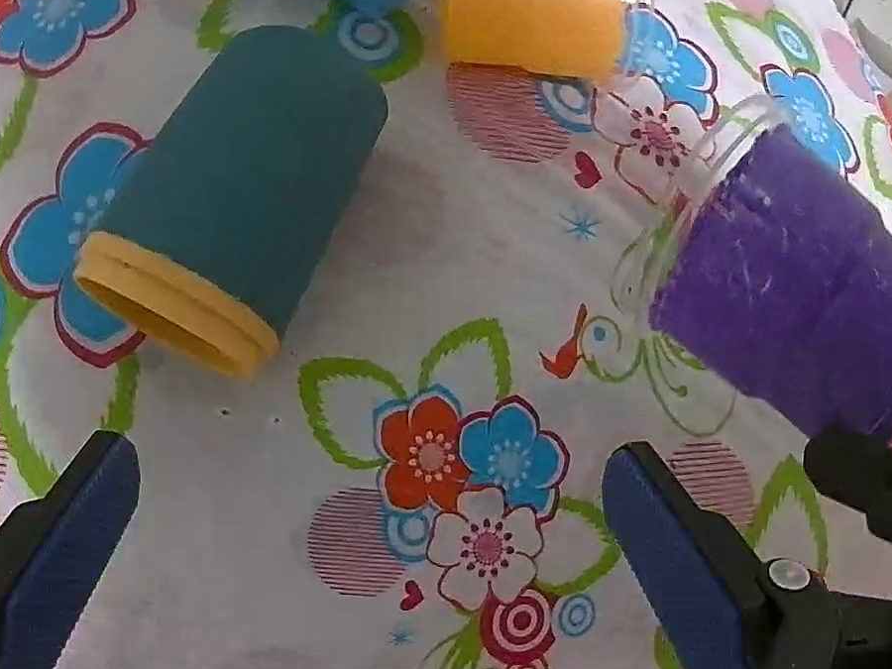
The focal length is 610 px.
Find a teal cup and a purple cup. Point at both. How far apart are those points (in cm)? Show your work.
Teal cup: at (241, 191), depth: about 17.2 cm
Purple cup: at (808, 280), depth: about 10.9 cm
Gap across the image: about 13.6 cm
Depth gap = 17.2 - 10.9 = 6.3 cm
Straight-line distance = sqrt(gap across the image^2 + depth gap^2) = sqrt(13.6^2 + 6.3^2) = 15.0 cm
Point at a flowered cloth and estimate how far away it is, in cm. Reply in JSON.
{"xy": [263, 618], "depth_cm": 17.9}
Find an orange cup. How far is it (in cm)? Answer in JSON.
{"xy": [534, 4], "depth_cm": 21.6}
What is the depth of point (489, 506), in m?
0.20
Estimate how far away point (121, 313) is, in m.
0.19
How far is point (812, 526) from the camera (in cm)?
20.6
